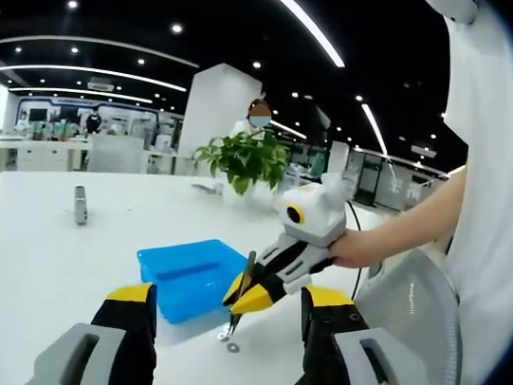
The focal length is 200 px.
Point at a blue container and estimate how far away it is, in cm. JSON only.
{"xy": [193, 275], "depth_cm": 33.1}
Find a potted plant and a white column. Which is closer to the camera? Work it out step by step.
Potted plant: at (250, 160), depth ≈ 75.4 cm
White column: at (223, 92), depth ≈ 293.3 cm
Depths: 75.4 < 293.3
Closer: potted plant
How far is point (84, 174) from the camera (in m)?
0.83
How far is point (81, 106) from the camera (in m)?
3.78
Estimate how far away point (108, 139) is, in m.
1.39
